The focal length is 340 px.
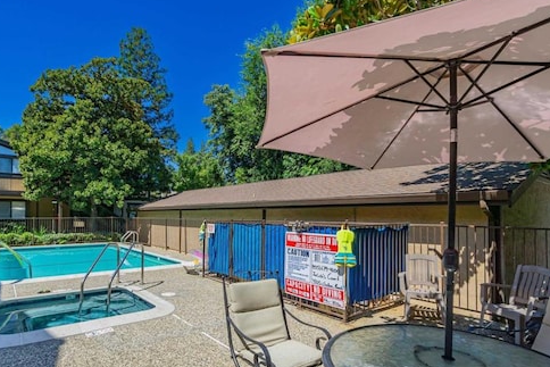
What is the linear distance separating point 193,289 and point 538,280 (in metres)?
6.99

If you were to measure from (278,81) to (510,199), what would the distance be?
5987 millimetres

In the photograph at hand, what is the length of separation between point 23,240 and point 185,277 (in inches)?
545

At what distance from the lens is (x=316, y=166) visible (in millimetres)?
21804

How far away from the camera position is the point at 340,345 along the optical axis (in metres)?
2.77

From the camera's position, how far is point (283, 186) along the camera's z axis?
49.1ft

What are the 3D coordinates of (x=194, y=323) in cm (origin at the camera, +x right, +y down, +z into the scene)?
(-142, 246, 582)

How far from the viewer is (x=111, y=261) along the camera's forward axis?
630 inches

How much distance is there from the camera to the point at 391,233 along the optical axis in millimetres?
7236

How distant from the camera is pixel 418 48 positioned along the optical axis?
2.33 m

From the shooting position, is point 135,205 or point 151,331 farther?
point 135,205

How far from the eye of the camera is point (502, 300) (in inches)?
275

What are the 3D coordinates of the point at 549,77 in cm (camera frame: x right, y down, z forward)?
(236, -90, 312)

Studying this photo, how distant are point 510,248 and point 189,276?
327 inches

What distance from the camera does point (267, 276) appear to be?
8.09 metres

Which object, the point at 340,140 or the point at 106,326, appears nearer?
the point at 340,140

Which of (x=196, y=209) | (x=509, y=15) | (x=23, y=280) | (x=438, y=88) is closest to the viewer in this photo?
(x=509, y=15)

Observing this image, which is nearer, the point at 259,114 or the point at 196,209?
the point at 196,209

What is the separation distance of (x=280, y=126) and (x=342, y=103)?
25.4 inches

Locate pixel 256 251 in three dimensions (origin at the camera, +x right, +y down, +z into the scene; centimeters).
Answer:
(-49, 172, 848)

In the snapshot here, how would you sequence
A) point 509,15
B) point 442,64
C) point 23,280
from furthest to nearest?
point 23,280 > point 442,64 > point 509,15

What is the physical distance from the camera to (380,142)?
4.25 metres

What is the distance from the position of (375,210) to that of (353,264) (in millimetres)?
3644
